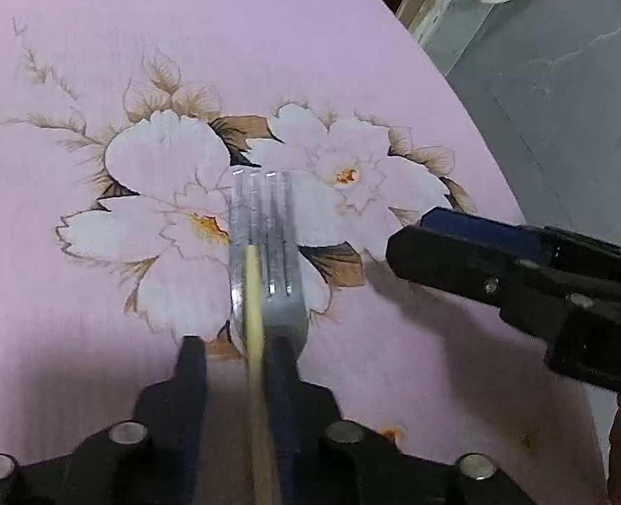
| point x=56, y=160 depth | 139 millimetres |
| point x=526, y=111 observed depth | 674 millimetres |
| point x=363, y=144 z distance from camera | 211 millimetres |
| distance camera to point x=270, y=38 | 228 millimetres |
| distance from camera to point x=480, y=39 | 737 millimetres |
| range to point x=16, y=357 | 101 millimetres |
